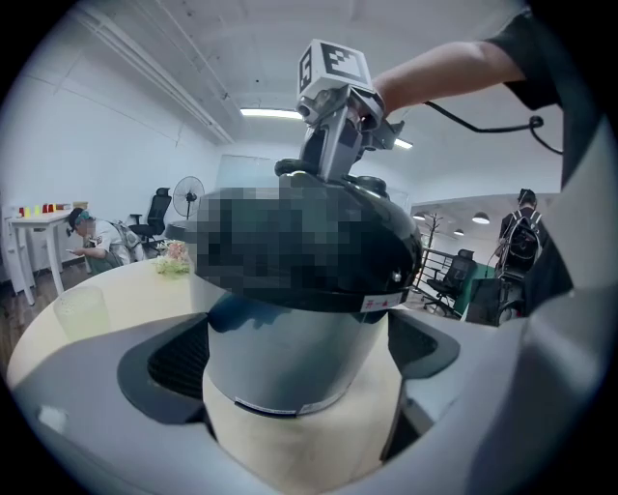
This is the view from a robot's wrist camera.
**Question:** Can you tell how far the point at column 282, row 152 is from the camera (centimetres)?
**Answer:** Somewhere near 348.1cm.

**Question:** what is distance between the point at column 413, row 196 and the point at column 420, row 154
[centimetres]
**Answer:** Roughly 134.3cm in a straight line.

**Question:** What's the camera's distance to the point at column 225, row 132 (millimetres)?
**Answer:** That's 2823mm.

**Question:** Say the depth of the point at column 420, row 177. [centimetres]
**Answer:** Its depth is about 357.3cm.

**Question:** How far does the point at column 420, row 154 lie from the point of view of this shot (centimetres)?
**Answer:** I'd say 326.7cm.

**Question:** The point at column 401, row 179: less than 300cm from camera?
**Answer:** no

